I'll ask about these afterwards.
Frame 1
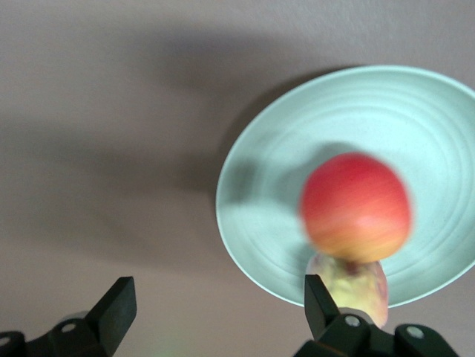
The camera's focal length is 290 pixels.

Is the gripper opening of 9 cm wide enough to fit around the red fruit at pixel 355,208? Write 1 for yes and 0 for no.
1

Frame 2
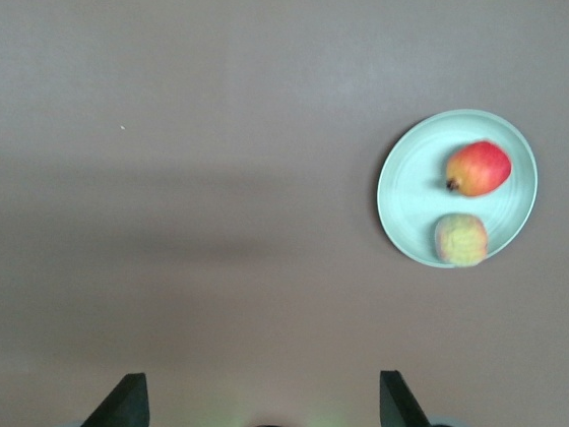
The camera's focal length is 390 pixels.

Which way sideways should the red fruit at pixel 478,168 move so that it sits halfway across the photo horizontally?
Left.

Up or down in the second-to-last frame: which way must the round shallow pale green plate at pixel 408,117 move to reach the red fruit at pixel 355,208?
Down.

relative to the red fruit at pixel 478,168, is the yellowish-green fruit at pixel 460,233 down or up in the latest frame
Down.

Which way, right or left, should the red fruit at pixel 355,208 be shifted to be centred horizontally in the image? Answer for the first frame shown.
Left.

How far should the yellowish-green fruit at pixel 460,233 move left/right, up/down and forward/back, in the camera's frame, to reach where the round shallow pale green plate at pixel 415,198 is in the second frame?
Left: 5.2 cm, up: 5.1 cm, forward: 3.6 cm.

